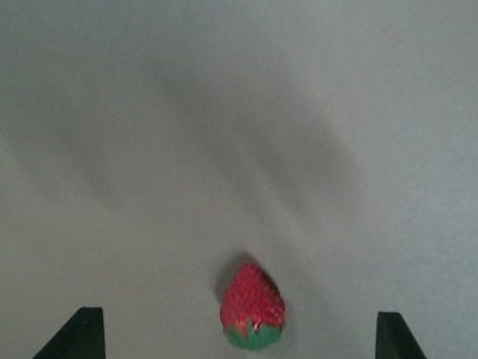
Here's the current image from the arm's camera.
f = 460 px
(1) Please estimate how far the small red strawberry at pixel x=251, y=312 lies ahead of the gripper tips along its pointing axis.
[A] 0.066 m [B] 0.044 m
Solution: [B] 0.044 m
